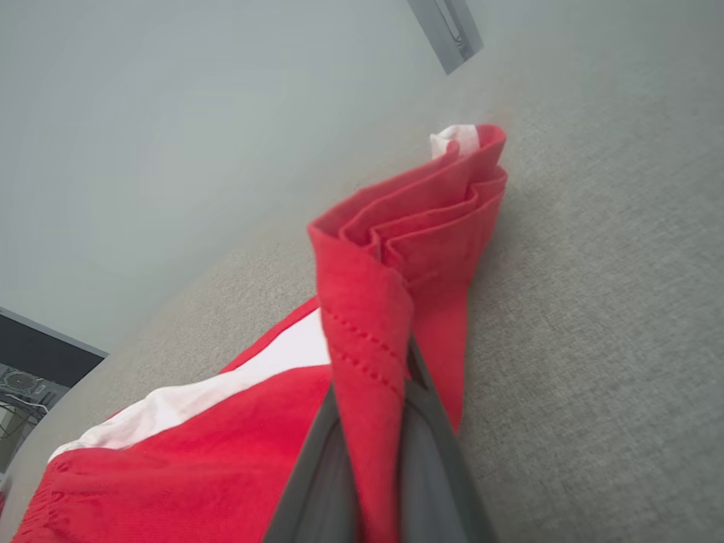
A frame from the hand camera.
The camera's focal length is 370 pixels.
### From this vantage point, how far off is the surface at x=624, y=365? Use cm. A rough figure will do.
Roughly 11 cm from the viewpoint.

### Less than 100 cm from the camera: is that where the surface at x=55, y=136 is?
Yes

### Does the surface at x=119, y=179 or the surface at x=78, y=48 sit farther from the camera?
The surface at x=119, y=179, it's more distant.

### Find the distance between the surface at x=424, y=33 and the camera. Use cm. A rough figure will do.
Estimated at 56 cm.

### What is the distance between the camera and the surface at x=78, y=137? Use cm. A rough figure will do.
Close to 59 cm.

